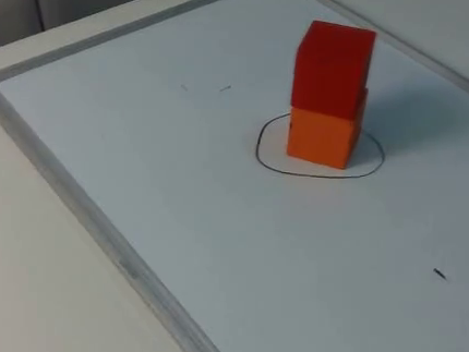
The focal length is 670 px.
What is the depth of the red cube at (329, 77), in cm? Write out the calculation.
Actual size ~ 6.6 cm
Edge pixels: (322, 113), (340, 25)
Size in the image = sqrt((340 - 322)**2 + (113 - 25)**2) = 90 px
Depth = focal length * actual size / size in the image = 670 * 6.6 / 90 = 49.1 cm
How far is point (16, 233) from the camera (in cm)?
53.2
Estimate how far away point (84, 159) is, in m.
0.58
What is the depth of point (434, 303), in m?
0.47
